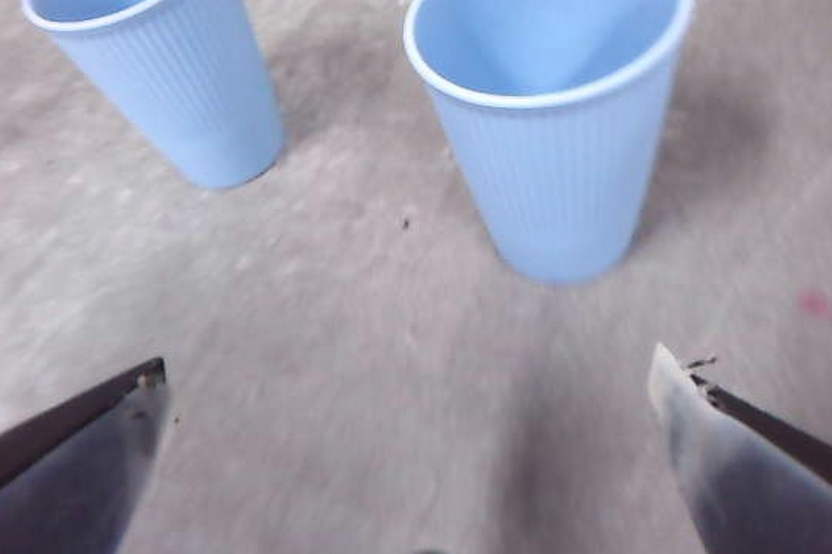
Horizontal alignment with the cup near (183, 69) requires moving which way, left or right?
1. left
2. right
Answer: 1
The cup near (183, 69) — how far ahead of the fingertips along the approach axis?
1. 0.084 metres
2. 0.173 metres
Answer: 2
